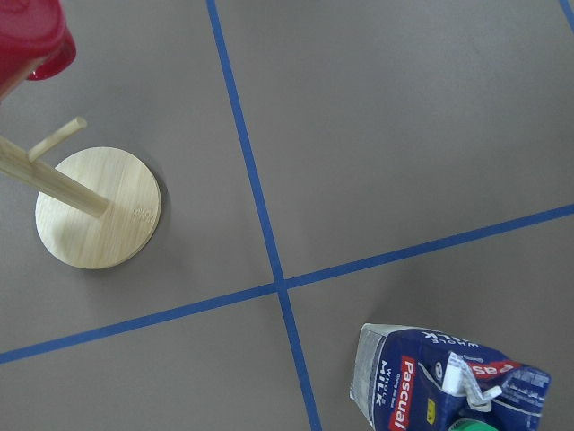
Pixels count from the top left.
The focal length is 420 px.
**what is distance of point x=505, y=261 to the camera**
about 16.6 inches

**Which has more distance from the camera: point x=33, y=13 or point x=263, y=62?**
point x=263, y=62

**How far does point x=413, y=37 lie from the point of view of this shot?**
about 18.7 inches

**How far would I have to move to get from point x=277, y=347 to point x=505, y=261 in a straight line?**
about 9.6 inches

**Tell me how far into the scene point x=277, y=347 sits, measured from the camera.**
about 16.1 inches

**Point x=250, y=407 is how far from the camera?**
about 15.7 inches

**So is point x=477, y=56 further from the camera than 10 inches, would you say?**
yes

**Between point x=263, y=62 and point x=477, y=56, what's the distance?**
about 9.5 inches

